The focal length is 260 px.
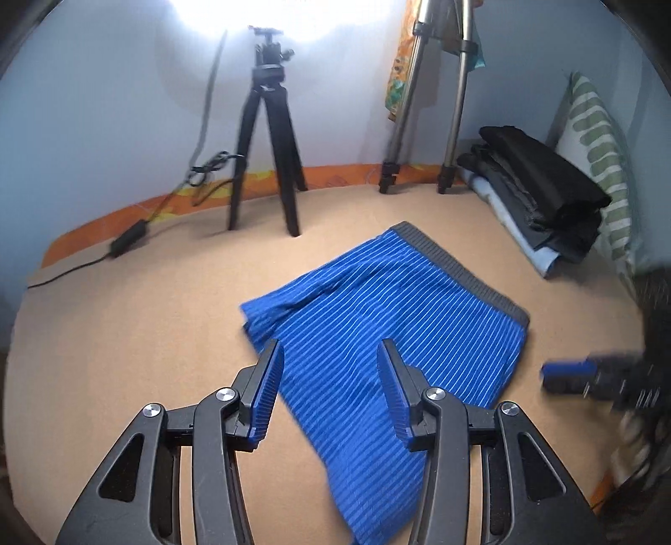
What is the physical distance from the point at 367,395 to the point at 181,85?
1.370 ft

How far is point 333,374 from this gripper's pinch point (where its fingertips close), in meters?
0.054

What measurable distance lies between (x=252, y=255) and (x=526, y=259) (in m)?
0.371

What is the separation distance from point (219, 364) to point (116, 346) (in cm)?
11.6

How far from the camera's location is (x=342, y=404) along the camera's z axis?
0.533ft

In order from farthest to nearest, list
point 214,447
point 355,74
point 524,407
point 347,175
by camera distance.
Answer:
point 347,175
point 355,74
point 524,407
point 214,447

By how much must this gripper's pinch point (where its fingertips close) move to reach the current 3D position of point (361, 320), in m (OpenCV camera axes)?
(0.024, -0.002, 0.068)

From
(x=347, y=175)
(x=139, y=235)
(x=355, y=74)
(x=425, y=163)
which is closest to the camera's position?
(x=139, y=235)

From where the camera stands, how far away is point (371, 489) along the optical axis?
117 millimetres

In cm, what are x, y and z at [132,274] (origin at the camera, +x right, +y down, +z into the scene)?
(-22.8, -0.5, 23.1)

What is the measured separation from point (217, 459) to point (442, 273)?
0.796ft

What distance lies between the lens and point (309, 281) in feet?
0.728

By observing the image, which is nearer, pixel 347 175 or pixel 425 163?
pixel 347 175

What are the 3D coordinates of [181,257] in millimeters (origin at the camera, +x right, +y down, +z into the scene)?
(-167, -24, 253)

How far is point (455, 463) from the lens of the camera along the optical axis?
1.83 inches

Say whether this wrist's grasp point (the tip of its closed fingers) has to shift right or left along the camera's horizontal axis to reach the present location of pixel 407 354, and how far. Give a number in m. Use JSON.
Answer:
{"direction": "right", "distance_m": 0.057}

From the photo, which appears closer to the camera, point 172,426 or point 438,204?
point 172,426

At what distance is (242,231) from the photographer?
0.930 feet

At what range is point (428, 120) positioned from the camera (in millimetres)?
386

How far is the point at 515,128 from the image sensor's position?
0.353 meters

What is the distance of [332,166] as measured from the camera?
406mm

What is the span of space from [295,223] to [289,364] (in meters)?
0.154

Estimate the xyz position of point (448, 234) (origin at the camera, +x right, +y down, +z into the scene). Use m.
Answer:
(0.153, -0.059, 0.311)

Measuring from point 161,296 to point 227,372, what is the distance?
11.2 cm

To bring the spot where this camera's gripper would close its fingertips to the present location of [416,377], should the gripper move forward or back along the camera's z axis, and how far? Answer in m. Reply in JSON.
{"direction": "back", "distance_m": 0.042}

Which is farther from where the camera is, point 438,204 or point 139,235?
point 438,204

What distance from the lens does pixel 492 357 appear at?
7.08 inches
